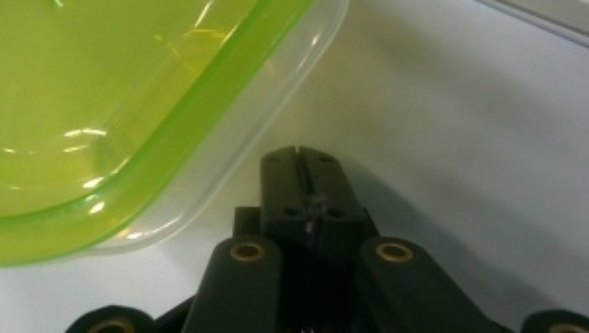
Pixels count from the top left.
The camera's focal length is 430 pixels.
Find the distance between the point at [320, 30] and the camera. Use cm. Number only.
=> 12.0
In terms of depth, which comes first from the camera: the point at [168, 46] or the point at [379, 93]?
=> point at [379, 93]
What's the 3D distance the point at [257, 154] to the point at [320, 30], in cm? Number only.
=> 4.1
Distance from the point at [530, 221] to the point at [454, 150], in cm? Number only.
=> 2.3
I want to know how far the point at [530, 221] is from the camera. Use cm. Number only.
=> 10.1
